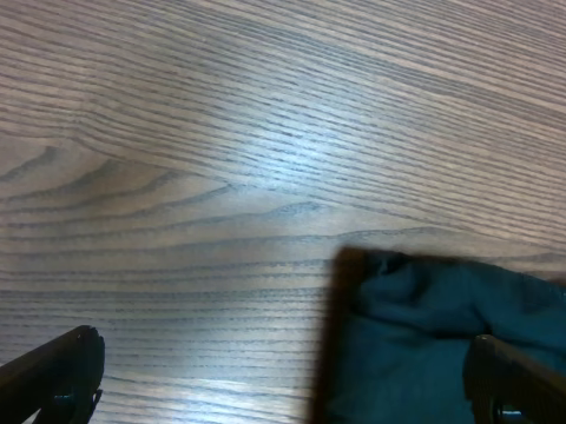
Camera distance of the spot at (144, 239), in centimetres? That's 21.4 centimetres.
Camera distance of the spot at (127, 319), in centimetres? That's 21.8 centimetres.
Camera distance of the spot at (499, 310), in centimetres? That's 23.2 centimetres.
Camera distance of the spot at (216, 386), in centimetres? That's 23.3 centimetres.
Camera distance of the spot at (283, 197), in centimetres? That's 22.6 centimetres.
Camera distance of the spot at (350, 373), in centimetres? That's 23.8 centimetres.
